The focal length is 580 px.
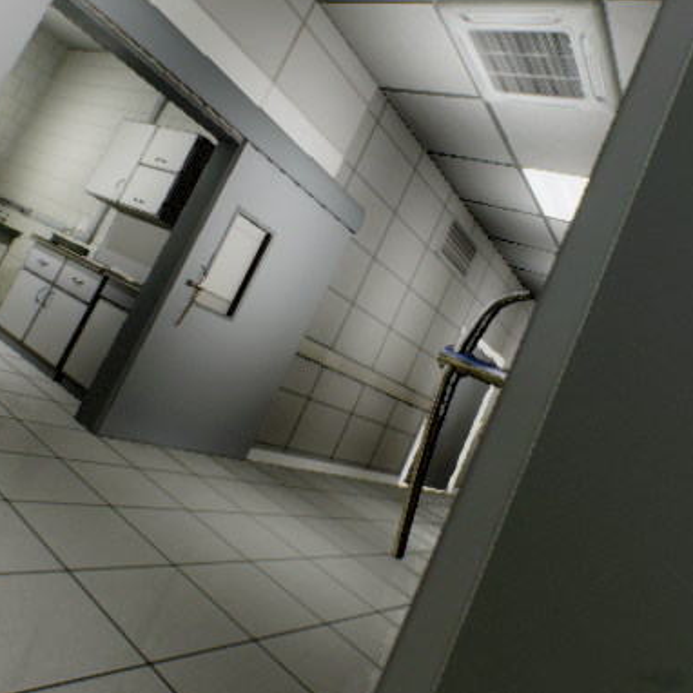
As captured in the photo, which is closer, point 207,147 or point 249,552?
point 249,552

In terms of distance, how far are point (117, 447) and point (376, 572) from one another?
1.77m

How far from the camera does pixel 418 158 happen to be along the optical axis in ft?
18.1

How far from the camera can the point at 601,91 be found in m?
3.42

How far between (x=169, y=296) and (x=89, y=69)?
16.1ft

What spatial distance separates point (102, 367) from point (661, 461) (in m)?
3.79

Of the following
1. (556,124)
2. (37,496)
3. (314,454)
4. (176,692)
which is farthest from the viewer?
(314,454)

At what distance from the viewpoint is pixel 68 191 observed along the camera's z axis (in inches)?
250

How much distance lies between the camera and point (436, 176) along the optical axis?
19.3 ft

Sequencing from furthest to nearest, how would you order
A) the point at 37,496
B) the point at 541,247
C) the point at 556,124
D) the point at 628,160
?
the point at 541,247 > the point at 556,124 > the point at 37,496 > the point at 628,160

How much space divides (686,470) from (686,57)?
1.74 feet

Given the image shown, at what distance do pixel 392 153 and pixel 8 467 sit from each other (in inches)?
154

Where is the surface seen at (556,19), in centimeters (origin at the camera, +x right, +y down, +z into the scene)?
(115, -180, 298)

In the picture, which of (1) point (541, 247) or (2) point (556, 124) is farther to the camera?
(1) point (541, 247)

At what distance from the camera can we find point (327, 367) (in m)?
5.44

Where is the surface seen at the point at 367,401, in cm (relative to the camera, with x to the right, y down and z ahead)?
(23, 55, 631)

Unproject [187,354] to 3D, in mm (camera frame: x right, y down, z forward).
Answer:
(-1094, 32, 4058)

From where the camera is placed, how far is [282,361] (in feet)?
15.9

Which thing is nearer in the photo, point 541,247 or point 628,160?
point 628,160

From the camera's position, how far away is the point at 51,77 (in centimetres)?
729

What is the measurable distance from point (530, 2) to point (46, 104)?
6.60 m

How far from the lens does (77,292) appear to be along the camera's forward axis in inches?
185

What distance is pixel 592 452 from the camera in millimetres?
679
